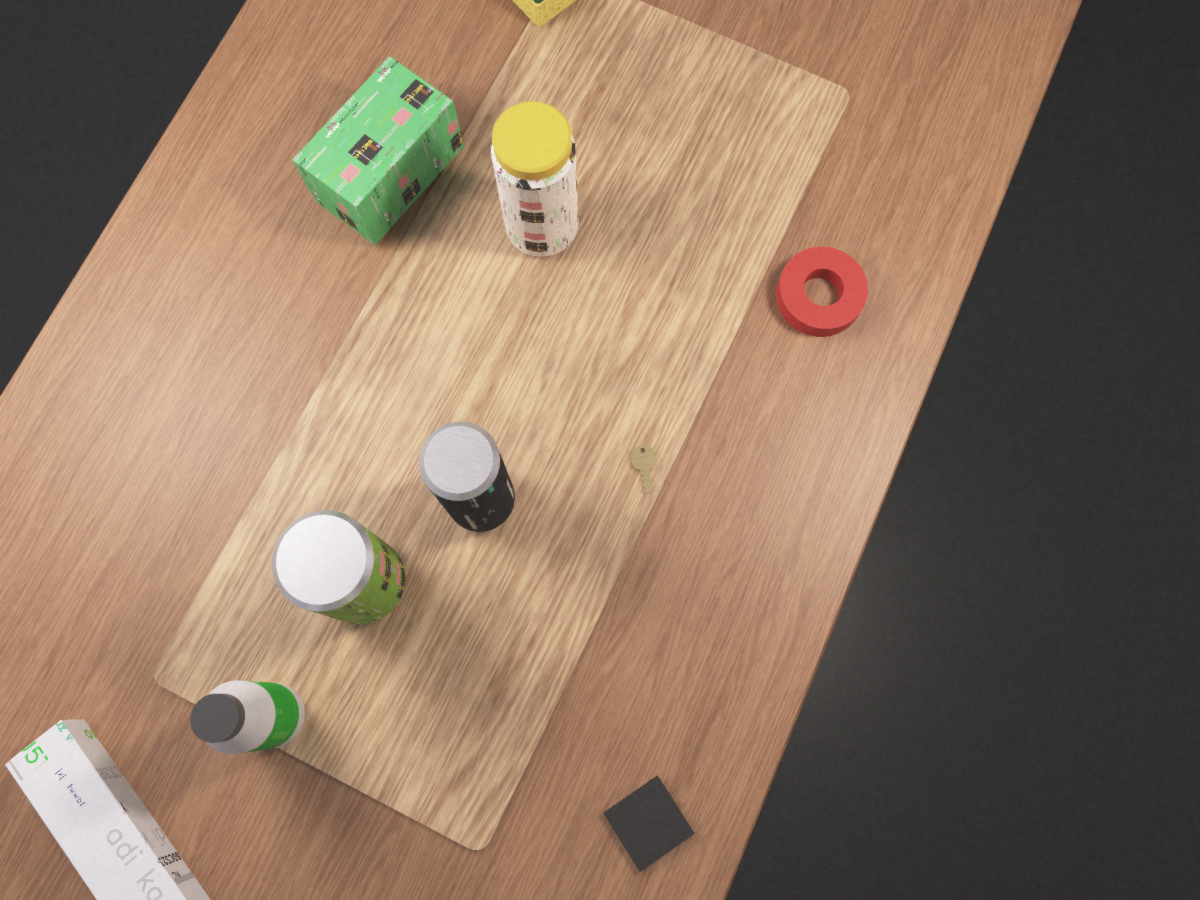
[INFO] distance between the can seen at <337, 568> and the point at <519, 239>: 12.1 inches.
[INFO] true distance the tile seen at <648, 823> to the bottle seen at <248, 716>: 11.4 inches.
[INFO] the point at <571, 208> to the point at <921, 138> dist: 12.5 inches.
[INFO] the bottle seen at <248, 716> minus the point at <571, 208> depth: -5.1 inches.
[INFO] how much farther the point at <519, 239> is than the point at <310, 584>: 6.3 inches.
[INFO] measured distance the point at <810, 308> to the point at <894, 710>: 32.5 inches.
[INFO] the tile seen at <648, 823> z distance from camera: 29.0 inches.
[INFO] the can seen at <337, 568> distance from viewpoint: 26.0 inches.
